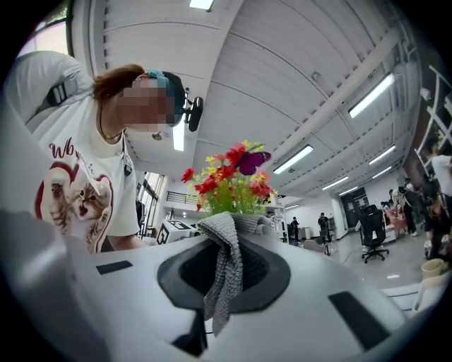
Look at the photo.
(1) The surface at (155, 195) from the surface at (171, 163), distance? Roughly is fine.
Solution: ~4.7 meters
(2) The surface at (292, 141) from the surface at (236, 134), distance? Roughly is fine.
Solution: ~1.3 meters
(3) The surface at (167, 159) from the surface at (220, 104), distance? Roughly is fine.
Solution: ~2.3 meters
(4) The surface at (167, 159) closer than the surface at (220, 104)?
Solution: No
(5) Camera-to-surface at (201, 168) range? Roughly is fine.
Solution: ~3.5 meters
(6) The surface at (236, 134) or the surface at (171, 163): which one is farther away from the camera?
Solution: The surface at (171, 163)
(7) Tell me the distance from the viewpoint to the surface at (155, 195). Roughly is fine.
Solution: ~6.5 meters
